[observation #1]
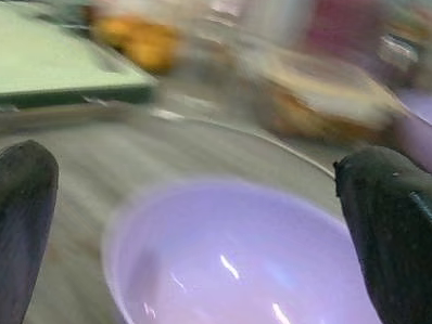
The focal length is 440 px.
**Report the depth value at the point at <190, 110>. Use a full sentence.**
The distance between the lens and the point at <190, 110> is 48.3 cm.

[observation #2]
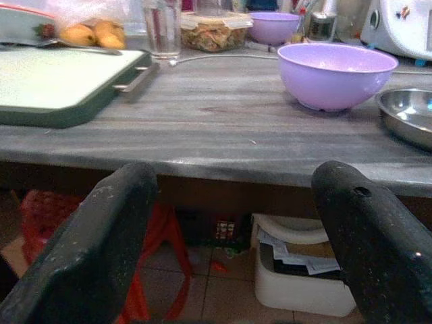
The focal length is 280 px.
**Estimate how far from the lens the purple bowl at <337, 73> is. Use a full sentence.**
The purple bowl at <337, 73> lies at roughly 27.3 cm from the camera.

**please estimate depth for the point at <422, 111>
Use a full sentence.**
The point at <422, 111> appears at a camera distance of 30.5 cm.

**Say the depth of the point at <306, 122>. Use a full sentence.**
The image puts the point at <306, 122> at a depth of 30.7 cm.

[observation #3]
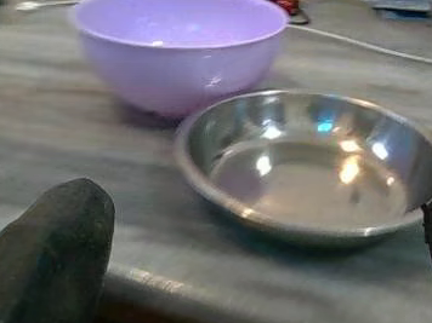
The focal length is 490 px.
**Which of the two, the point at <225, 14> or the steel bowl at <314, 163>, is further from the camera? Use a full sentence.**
Of the point at <225, 14> and the steel bowl at <314, 163>, the more remote from the camera is the point at <225, 14>.

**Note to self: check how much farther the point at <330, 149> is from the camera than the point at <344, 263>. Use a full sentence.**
In this image, the point at <330, 149> is behind the point at <344, 263> by roughly 5.8 cm.

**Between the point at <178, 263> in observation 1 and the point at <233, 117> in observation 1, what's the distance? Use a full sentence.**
A string stretched from the point at <178, 263> in observation 1 to the point at <233, 117> in observation 1 would measure 29.9 cm.

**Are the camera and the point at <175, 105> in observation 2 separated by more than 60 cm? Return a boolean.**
False

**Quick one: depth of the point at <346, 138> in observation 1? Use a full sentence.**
The point at <346, 138> in observation 1 is at a depth of 46.7 cm.

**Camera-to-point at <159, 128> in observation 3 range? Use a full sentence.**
The z-distance from the camera to the point at <159, 128> in observation 3 is 31.5 cm.

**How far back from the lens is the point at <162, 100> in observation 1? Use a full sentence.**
From where the picture was taken, the point at <162, 100> in observation 1 is about 50.0 cm away.

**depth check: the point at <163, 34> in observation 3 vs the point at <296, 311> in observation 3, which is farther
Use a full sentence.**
Between the point at <296, 311> in observation 3 and the point at <163, 34> in observation 3, the one that lies farther from the camera is the point at <163, 34> in observation 3.

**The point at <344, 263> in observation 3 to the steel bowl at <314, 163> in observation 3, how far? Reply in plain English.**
Straight-line distance, the point at <344, 263> in observation 3 to the steel bowl at <314, 163> in observation 3: 7.0 cm.

